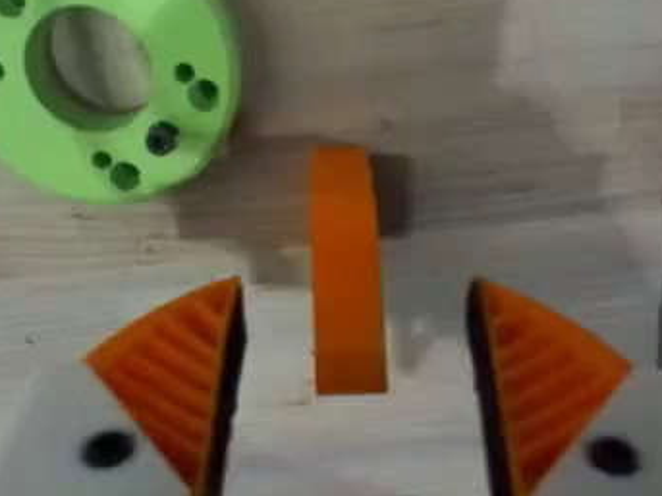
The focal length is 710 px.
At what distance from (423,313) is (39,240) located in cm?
14.9

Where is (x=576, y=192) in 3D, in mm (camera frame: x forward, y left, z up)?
(258, -90, 20)

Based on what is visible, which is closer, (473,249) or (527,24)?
(527,24)

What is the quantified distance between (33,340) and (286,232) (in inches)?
4.43

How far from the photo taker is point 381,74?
0.237m

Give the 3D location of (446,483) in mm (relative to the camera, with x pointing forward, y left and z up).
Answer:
(323, -54, -109)

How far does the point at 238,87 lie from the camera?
0.223m

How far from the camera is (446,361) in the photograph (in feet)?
0.957

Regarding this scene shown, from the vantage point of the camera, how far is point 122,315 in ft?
0.914

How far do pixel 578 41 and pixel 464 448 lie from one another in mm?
179

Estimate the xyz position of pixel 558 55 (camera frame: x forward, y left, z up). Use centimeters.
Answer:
(23.5, -7.6, 6.4)

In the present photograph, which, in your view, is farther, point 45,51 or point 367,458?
point 367,458

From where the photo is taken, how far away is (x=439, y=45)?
9.17 inches

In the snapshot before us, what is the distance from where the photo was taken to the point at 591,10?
0.749ft

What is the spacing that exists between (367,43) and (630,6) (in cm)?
8.5

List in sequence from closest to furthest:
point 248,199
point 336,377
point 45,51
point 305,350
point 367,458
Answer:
1. point 336,377
2. point 45,51
3. point 248,199
4. point 305,350
5. point 367,458

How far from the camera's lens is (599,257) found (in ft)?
0.886

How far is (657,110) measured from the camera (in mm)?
244

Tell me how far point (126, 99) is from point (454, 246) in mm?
128

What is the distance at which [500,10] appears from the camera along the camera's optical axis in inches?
8.97

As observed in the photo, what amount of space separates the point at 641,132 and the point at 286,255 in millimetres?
135

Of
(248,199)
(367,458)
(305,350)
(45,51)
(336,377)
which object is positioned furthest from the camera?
(367,458)
